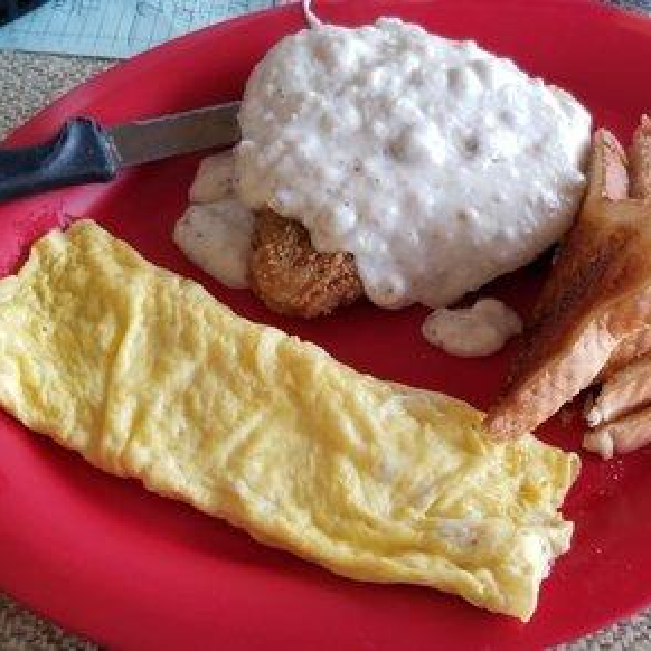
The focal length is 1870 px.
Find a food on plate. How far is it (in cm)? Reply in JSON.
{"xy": [260, 426], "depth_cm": 55.1}
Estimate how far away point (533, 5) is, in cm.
66.9
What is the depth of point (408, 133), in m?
0.598
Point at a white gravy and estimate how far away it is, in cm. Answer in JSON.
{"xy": [410, 157], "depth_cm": 59.5}
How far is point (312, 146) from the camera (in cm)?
60.0
